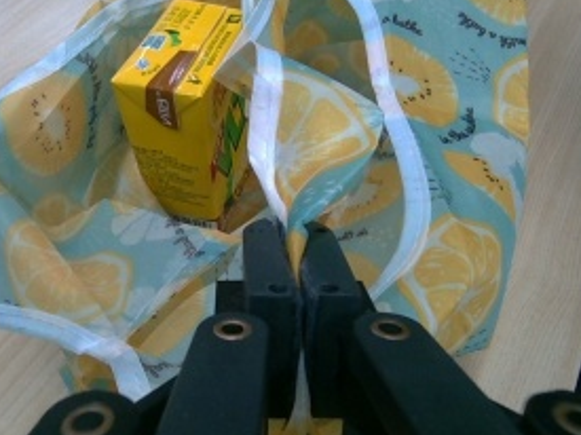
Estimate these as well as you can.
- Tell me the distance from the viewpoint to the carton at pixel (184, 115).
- Approximately 18.6 cm.
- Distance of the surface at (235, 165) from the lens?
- Approximately 24.3 cm.
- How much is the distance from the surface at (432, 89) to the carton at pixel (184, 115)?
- Approximately 9.7 cm.
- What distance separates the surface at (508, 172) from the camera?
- Approximately 17.6 cm.
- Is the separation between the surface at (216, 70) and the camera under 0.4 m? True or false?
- True.
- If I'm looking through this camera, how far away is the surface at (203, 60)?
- Approximately 18.8 cm.
